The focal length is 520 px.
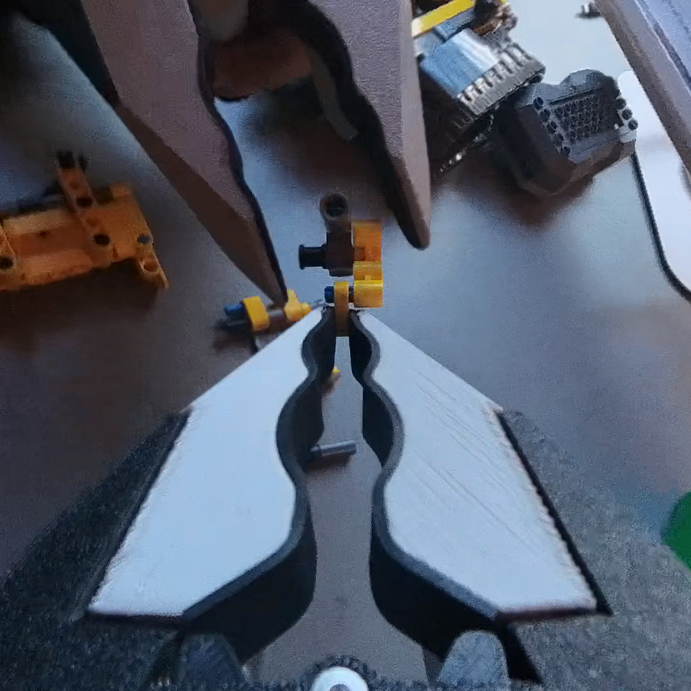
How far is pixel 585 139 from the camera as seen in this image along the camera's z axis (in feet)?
1.059

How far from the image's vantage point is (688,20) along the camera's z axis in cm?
31.8

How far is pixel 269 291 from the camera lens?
0.143m

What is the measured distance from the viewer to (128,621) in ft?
0.201

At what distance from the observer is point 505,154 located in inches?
12.91

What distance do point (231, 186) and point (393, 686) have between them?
11.6cm

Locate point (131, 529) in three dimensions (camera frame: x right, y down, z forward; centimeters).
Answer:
(-3.0, 2.6, 7.2)

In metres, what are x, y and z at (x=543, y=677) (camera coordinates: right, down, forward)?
(0.022, 0.037, 0.056)

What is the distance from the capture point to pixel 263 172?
27.1 cm

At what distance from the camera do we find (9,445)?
177mm

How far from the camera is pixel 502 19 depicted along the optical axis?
0.296 metres

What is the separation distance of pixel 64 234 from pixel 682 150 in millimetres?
338

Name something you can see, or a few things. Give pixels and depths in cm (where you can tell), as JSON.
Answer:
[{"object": "black tracked model", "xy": [481, 69], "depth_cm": 26.0}, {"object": "small dark pin", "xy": [333, 450]}]

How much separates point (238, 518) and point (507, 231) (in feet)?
0.930
